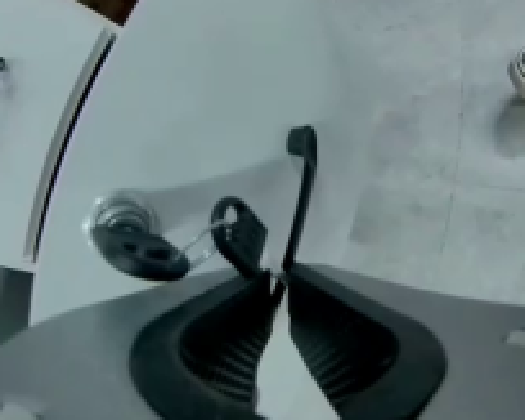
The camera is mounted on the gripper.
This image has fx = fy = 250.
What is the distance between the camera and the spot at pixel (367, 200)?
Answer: The spot at pixel (367, 200) is at a depth of 45.2 cm.
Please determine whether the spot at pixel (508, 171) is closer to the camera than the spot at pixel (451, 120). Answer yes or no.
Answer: Yes.
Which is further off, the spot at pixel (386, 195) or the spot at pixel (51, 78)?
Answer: Comparing how far the spot at pixel (386, 195) and the spot at pixel (51, 78) are from the camera, the farther is the spot at pixel (386, 195).
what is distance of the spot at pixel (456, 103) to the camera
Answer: The distance between the lens and the spot at pixel (456, 103) is 35.5 cm.
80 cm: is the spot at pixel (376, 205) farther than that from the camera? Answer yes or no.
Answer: No.
